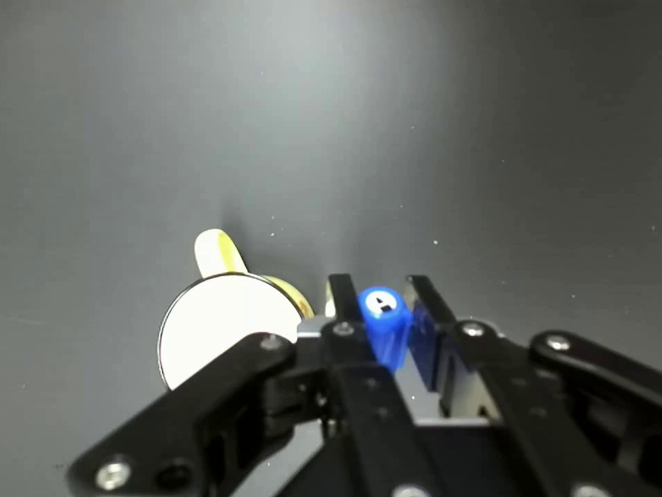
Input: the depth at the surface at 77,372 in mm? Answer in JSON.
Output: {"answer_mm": 398}
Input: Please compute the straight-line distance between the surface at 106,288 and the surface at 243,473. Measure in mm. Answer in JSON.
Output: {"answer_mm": 330}
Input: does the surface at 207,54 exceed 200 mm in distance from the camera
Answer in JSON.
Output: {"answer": true}
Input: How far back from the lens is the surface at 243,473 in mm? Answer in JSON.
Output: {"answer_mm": 111}
